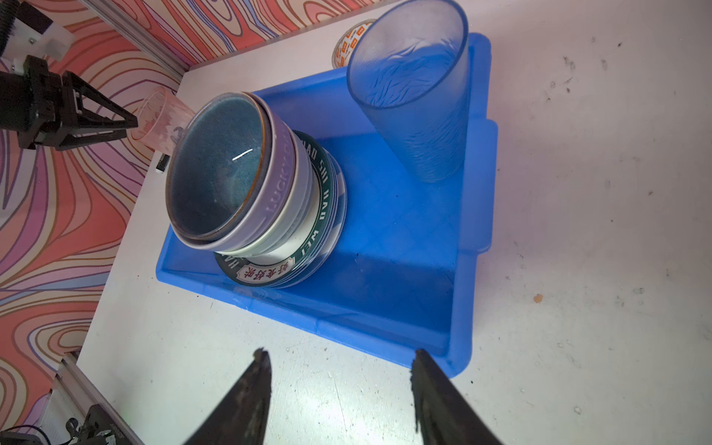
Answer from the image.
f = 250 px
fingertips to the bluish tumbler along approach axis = 19.8 centimetres.
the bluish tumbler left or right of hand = Right.
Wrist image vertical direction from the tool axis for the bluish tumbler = Up.
